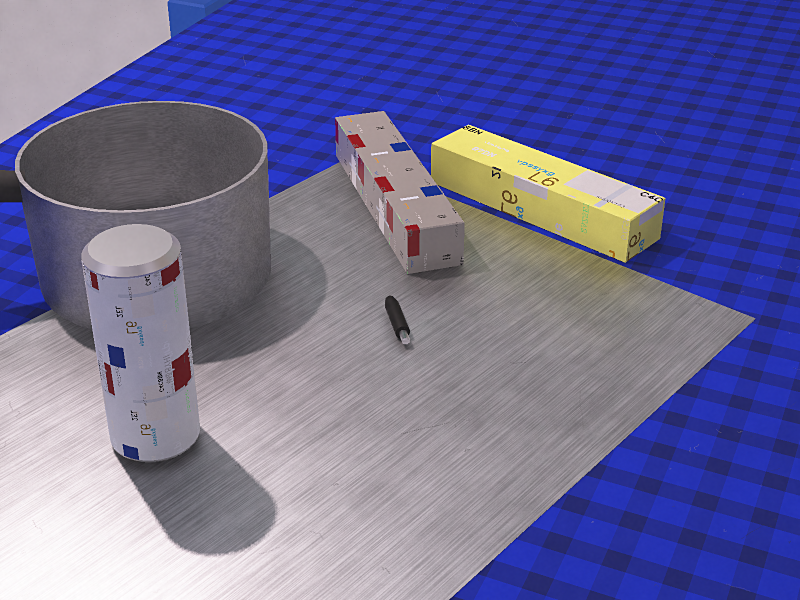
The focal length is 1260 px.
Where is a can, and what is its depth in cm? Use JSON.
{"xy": [142, 341], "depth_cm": 68.1}
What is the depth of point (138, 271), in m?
0.66
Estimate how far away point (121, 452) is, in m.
0.73
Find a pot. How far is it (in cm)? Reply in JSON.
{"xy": [148, 176], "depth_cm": 95.7}
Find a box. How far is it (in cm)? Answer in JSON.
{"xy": [399, 193], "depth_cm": 93.2}
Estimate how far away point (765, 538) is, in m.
0.68
